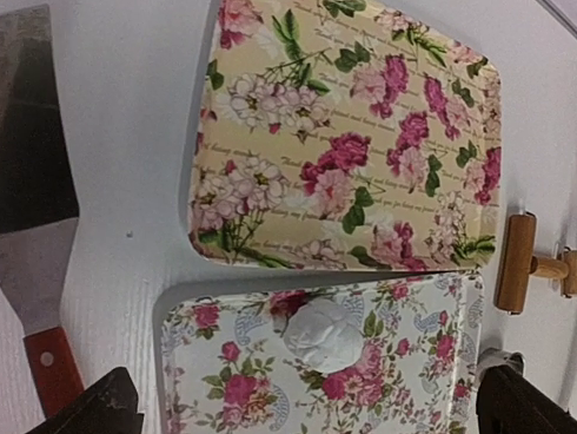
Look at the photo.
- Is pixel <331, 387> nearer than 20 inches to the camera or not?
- Yep.
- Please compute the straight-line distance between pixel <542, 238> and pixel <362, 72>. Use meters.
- 0.328 meters.
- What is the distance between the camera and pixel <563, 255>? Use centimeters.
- 44.3 centimeters.
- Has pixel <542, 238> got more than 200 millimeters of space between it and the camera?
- Yep.
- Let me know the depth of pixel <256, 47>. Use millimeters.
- 257 millimeters.
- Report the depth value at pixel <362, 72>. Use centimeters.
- 29.6 centimeters.
